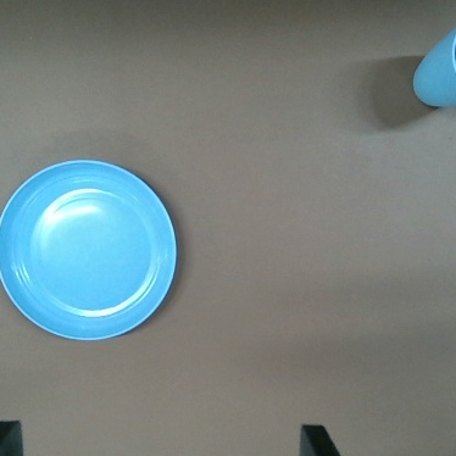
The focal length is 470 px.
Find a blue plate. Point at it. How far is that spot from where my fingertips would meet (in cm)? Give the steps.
Where the fingertips would meet: pixel (165, 435), depth ≈ 16.4 cm
Blue plate: pixel (87, 250), depth ≈ 53.8 cm
Ahead = object depth - fingertip depth = 53.8 - 16.4 = 37.4 cm
Right of the fingertips ≈ -11.4 cm
Down from the fingertips ≈ -7.5 cm
Distance = √(ahead² + right² + down²) = √(37.4² + (-11.4)² + (-7.5)²) = 39.8 cm
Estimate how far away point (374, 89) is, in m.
0.53
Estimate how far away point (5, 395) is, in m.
0.56
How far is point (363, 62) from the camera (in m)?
0.52
